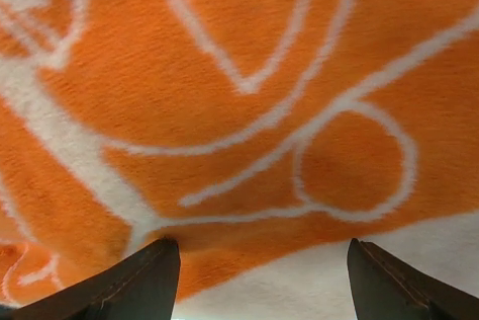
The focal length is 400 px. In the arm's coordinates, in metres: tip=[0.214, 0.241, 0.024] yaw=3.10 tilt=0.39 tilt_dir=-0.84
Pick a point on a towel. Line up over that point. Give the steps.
Towel: pixel (258, 107)
Spot straight below the gripper: (261, 230)
Offset right in the picture: about 0.000 m
Offset up in the picture: about 0.050 m
Picture right, in the arm's axes = (cos(yaw), sin(yaw)) = (cos(3.10), sin(3.10)) = (-0.999, 0.042)
Picture up, in the arm's axes = (-sin(yaw), cos(yaw)) = (-0.042, -0.999)
Move = offset right * picture right + offset up * picture up = 0.000 * (-0.999, 0.042) + 0.050 * (-0.042, -0.999) = (-0.002, -0.050) m
Goal = tip + move = (0.214, 0.241) + (-0.002, -0.050) = (0.212, 0.191) m
Distance to move = sqrt((-0.002)^2 + (-0.050)^2) = 0.050 m
Lined up already (within 0.02 m)? 0.050 >= 0.02, so no
